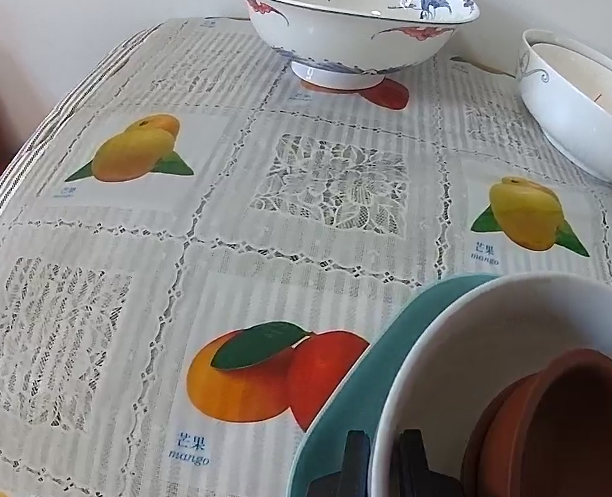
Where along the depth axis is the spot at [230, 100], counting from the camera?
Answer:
~27.6 centimetres
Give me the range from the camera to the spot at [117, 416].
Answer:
~14.5 centimetres
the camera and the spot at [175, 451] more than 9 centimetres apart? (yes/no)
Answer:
Yes
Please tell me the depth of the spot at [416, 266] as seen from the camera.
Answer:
~19.6 centimetres
